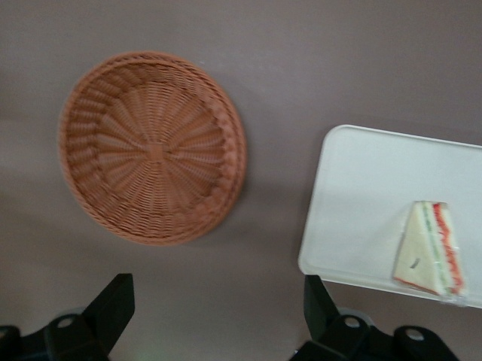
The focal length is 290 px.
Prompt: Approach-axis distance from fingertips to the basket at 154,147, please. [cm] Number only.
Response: 33.1

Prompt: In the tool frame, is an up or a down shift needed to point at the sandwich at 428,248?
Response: down

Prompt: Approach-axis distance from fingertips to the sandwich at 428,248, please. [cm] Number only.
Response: 27.4

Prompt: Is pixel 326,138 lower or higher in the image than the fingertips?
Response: Higher.

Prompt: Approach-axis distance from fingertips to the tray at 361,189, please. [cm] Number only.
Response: 31.5

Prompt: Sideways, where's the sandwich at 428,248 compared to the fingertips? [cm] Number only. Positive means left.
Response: -30.3

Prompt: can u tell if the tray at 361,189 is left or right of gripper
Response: right

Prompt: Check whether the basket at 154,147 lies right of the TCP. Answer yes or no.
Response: No.

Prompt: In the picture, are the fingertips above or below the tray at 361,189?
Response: Below.

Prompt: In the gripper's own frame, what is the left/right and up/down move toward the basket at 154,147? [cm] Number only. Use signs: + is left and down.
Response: (13.2, -5.9)

